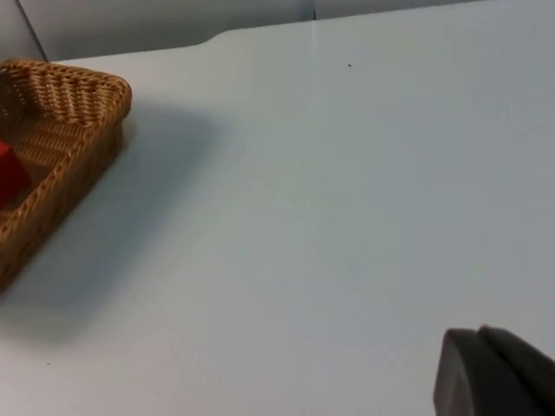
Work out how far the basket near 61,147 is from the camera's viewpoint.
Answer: 60.5 cm
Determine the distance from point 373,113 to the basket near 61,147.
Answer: 35.7 cm
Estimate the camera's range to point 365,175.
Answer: 54.0 cm
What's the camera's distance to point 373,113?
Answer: 60.4 cm
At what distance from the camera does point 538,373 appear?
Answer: 9.7 cm
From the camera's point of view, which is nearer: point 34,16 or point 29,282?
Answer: Point 29,282
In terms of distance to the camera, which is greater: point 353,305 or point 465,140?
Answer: Point 465,140
